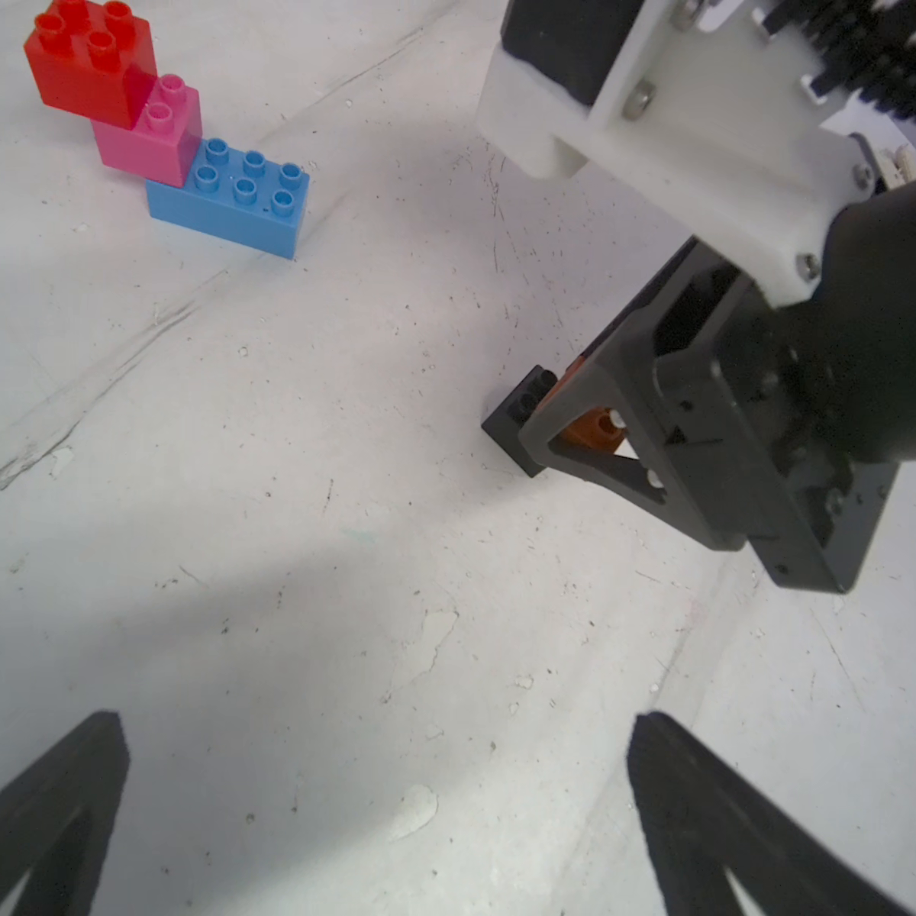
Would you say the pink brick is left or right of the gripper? Left, that's it.
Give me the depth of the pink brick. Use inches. Maybe 7.7 inches.
